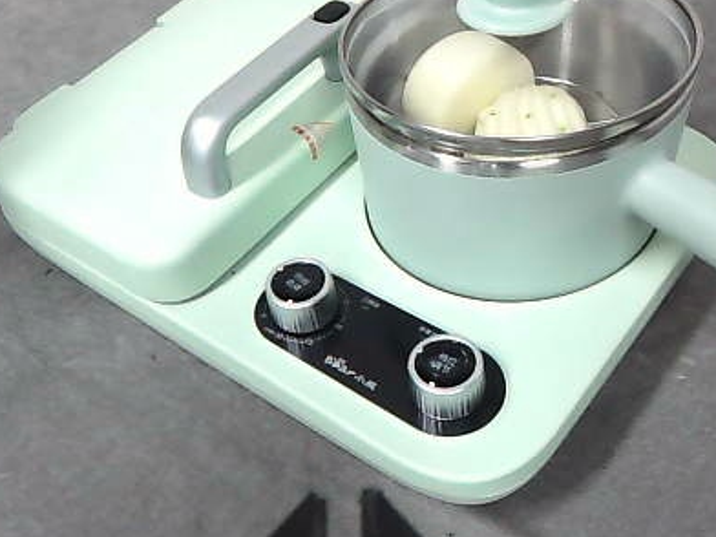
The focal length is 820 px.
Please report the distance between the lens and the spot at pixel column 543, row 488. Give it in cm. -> 38.6 cm
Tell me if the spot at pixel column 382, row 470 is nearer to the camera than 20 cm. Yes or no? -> No
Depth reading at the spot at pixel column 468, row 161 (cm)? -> 33.5 cm
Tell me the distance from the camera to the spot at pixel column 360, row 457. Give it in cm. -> 37.1 cm
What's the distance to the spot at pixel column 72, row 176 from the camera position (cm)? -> 44.5 cm
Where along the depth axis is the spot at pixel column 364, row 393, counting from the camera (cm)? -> 36.7 cm
